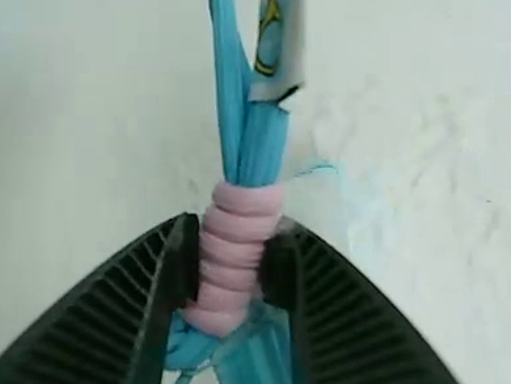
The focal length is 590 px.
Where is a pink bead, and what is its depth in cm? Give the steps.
Pixel: (232, 260)
Edge pixels: (205, 332), (251, 188)
Size in pixels = √((251 - 205)² + (332 - 188)²) = 151 px
Actual size ≈ 3.5 cm
Depth = focal length × actual size / size in pixels = 590 × 3.5 / 151 = 13.7 cm
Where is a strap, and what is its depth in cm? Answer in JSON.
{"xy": [233, 41], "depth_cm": 13.2}
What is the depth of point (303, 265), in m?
0.119
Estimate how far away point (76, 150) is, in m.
0.400
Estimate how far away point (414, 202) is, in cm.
31.0
